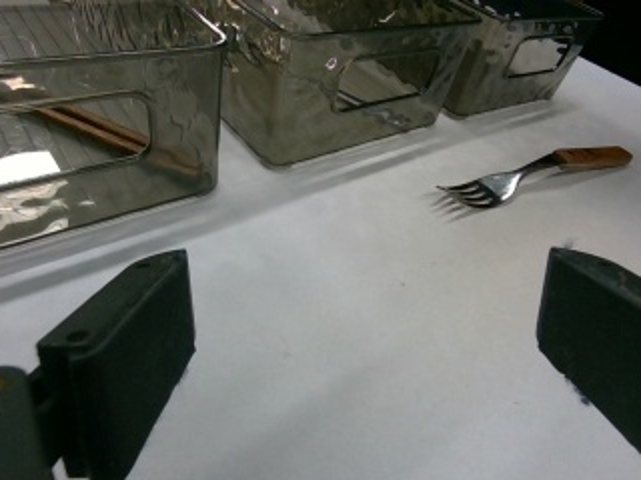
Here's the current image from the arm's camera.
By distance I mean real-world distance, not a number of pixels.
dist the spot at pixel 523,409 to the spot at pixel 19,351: 7.3 inches
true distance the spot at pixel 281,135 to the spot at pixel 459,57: 5.3 inches
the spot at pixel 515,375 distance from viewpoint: 7.0 inches
